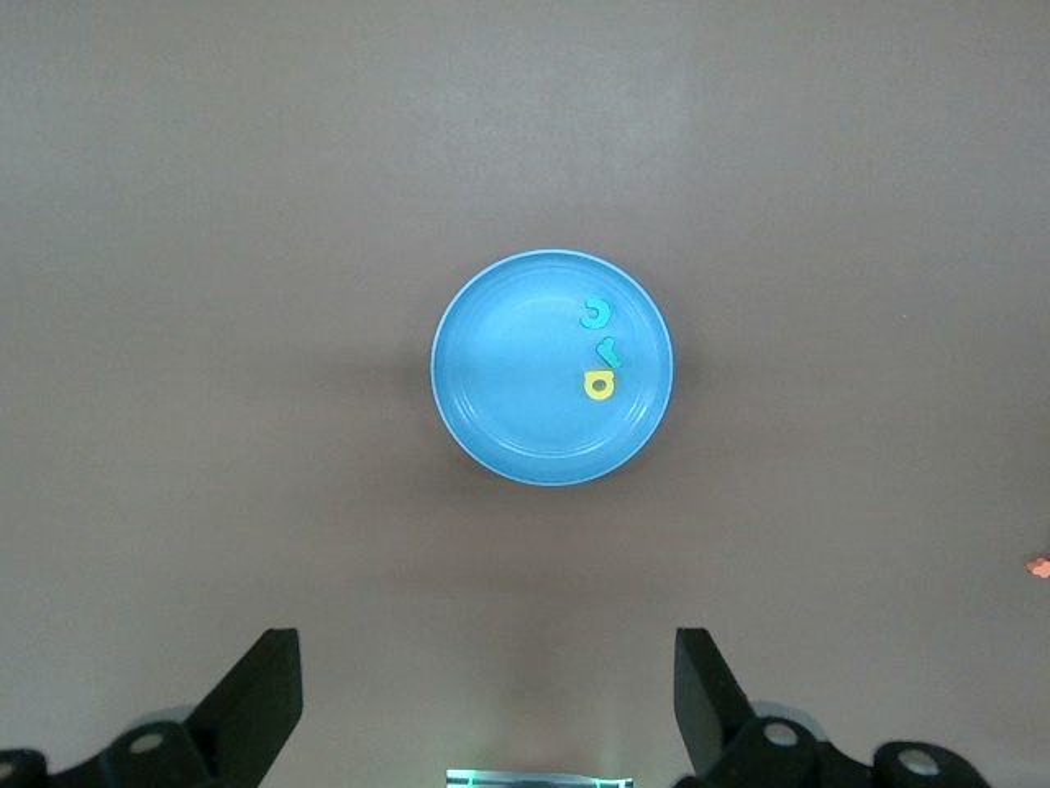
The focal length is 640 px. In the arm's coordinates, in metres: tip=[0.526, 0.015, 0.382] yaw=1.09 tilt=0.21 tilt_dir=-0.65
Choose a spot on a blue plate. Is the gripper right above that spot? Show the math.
Blue plate: at (504, 381)
Spot straight below the gripper: (533, 340)
Error right in the picture ≈ -0.025 m
Error up in the picture ≈ -0.034 m
Picture right, in the arm's axes = (cos(yaw), sin(yaw)) = (cos(1.09), sin(1.09)) = (0.462, 0.887)
Picture up, in the arm's axes = (-sin(yaw), cos(yaw)) = (-0.887, 0.462)
Move = error right * picture right + error up * picture up = -0.025 * (0.462, 0.887) + (-0.034) * (-0.887, 0.462) = (0.019, -0.038) m
New position = tip + move = (0.526, 0.015) + (0.019, -0.038) = (0.545, -0.023) m
Distance to move = sqrt(0.019^2 + (-0.038)^2) = 0.042 m
Lined up (within 0.02 m)? 0.042 >= 0.02, so no
